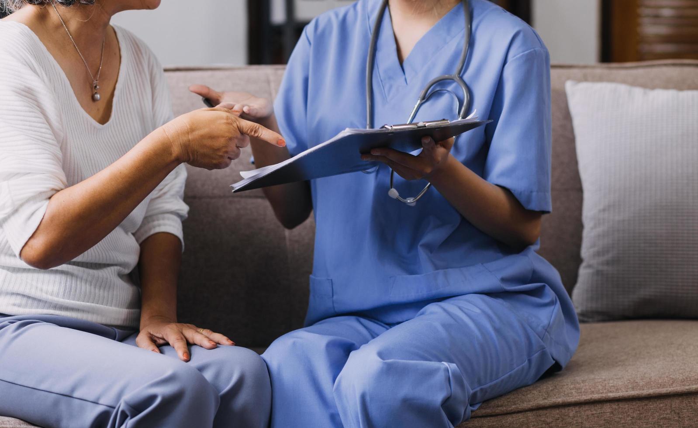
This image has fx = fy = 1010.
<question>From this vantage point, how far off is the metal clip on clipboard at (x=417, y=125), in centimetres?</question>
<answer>118 centimeters</answer>
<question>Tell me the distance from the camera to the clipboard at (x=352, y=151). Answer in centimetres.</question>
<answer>123 centimeters</answer>
